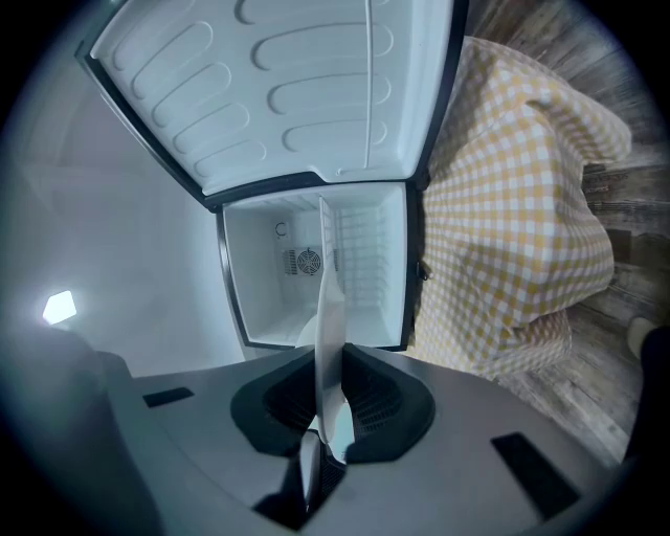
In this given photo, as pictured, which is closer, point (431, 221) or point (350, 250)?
point (431, 221)

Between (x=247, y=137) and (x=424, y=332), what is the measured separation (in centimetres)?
47.1

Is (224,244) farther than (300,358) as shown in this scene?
Yes

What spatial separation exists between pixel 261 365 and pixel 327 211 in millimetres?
367

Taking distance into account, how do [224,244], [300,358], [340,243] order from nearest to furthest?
[300,358], [224,244], [340,243]

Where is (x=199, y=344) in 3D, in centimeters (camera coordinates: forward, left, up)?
(162.8, 184.2, -105.0)

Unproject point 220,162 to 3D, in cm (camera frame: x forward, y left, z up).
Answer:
(19.6, 18.7, 17.1)

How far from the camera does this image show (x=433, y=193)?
9.51 inches

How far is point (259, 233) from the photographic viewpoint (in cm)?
44.4

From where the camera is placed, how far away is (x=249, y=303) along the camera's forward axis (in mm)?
400

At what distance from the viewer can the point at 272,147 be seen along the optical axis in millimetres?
188

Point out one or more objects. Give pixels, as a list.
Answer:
- plate [328, 314]

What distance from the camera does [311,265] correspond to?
52.5 cm

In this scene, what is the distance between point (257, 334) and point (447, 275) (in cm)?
47.8

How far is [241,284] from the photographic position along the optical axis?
0.375 m

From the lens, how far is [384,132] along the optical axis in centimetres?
16.9

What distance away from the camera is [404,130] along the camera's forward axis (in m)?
0.157

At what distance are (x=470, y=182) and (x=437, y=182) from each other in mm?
86
